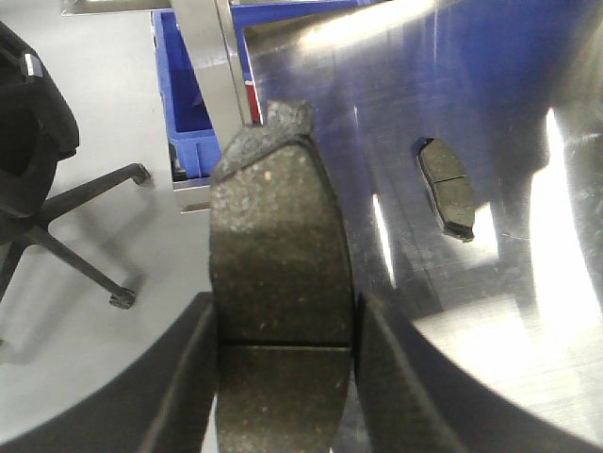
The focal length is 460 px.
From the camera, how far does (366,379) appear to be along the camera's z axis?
0.337 ft

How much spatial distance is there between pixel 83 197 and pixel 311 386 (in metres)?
1.30

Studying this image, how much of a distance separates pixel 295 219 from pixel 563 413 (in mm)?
350

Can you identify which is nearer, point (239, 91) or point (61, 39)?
point (239, 91)

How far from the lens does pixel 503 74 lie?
0.50 meters

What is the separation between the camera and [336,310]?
0.11 metres

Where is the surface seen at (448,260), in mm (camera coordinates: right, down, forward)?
(141, 46, 405)

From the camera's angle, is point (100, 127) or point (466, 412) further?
point (100, 127)

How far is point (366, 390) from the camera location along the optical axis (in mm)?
102

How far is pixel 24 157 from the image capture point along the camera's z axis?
33.75 inches

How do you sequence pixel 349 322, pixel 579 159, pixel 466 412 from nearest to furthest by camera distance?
pixel 466 412, pixel 349 322, pixel 579 159

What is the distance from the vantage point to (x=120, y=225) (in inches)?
54.17

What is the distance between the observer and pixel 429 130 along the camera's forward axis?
46.9 centimetres

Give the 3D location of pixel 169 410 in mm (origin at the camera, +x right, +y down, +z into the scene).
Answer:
(-17, 30, 69)

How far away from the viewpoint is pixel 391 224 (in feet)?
1.41

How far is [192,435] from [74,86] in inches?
69.84

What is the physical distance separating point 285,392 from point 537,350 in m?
0.33

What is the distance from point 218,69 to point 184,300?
78.6cm

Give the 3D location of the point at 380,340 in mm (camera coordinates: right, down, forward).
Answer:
(19, 27, 94)

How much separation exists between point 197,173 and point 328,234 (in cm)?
87.2

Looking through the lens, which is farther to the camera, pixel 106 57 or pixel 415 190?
pixel 106 57

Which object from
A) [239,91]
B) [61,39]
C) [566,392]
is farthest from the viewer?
[61,39]

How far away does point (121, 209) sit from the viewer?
1399 millimetres
